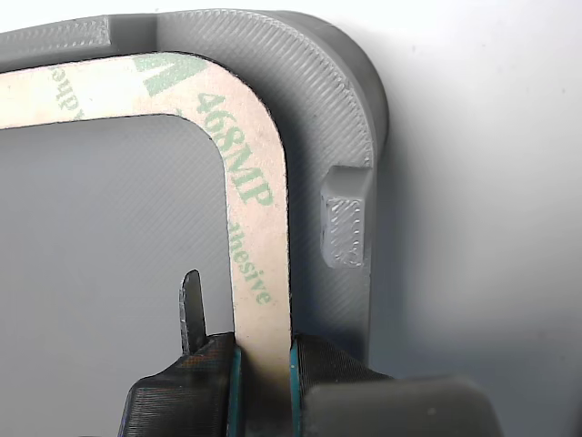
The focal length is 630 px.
Can you tell how far the spot at pixel [476, 151] is from the camera? Use a full sentence.
Answer:
From where the picture was taken, the spot at pixel [476, 151] is about 0.168 metres away.
Is the spot at pixel [409, 308] set back farther from the camera than the spot at pixel [411, 55]? (yes/no)
Answer:
yes
the spot at pixel [481, 61] vs the spot at pixel [321, 127], which is further away
Use a full sentence.
Answer:
Between the spot at pixel [481, 61] and the spot at pixel [321, 127], the greater distance from the camera belongs to the spot at pixel [481, 61].
Looking at this photo, what's the depth of the spot at pixel [533, 289]? Use a full sentence.
Answer:
Relative to the camera, the spot at pixel [533, 289] sits at a depth of 0.179 metres.
In this picture, how far from the camera is the spot at pixel [569, 320]? Answer in a sentence.
Answer:
The distance between the camera and the spot at pixel [569, 320] comes out to 0.180 metres.
